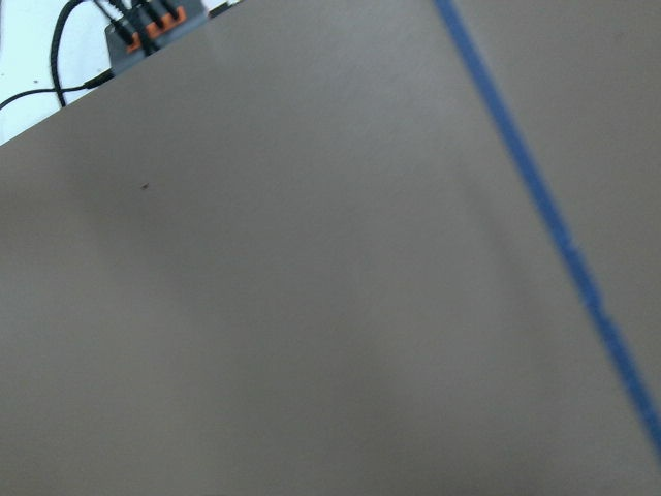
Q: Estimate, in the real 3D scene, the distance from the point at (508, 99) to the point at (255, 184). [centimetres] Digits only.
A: 16.1
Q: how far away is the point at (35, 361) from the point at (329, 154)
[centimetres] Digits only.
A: 23.8
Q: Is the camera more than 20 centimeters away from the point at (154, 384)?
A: yes
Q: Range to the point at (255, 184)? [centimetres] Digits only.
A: 30.3
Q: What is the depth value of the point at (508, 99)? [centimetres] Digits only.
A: 28.2
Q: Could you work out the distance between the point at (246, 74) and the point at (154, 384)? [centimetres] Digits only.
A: 20.7
